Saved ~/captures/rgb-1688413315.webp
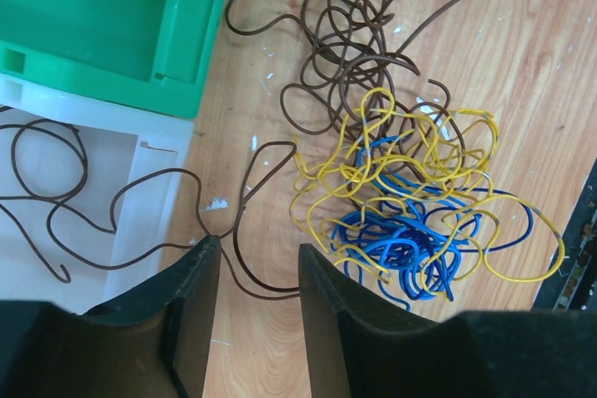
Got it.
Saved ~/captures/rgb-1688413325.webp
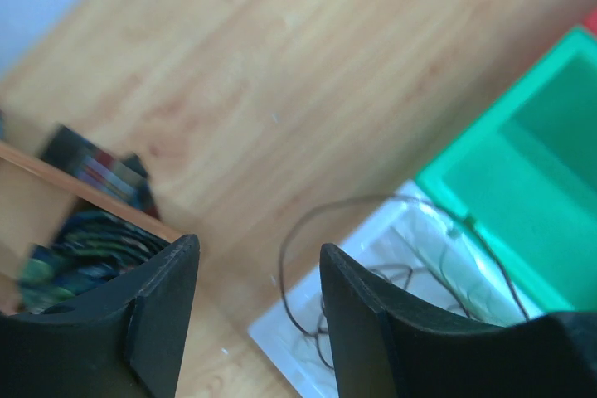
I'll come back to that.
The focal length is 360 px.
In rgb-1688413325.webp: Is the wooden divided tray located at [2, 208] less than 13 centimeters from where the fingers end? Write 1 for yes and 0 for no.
0

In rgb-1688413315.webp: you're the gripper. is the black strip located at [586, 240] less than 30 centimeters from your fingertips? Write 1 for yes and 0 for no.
1

